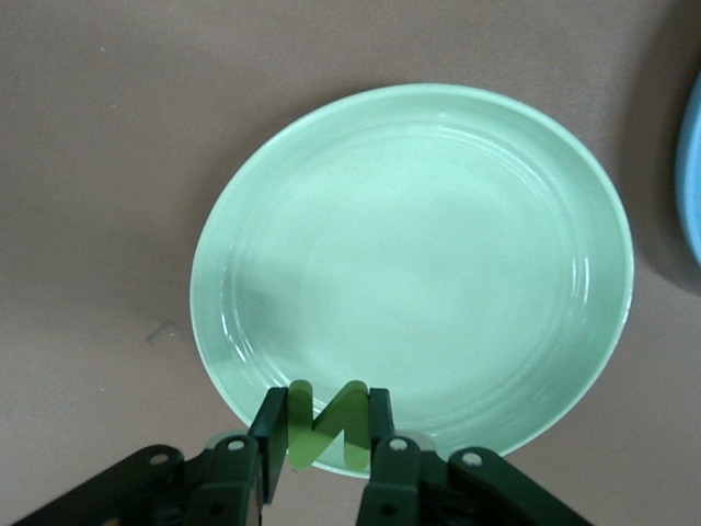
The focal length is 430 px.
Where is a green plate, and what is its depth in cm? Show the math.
Pixel: (438, 252)
Endpoints: (203, 230), (629, 301)
Size in the image = sqrt((629 - 203)**2 + (301 - 230)**2) = 432 px
Actual size ~ 18.9 cm
Depth = focal length * actual size / size in the image = 430 * 18.9 / 432 = 18.8 cm
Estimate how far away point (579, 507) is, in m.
0.286
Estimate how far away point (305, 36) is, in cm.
17.1
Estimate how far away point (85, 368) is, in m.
0.227
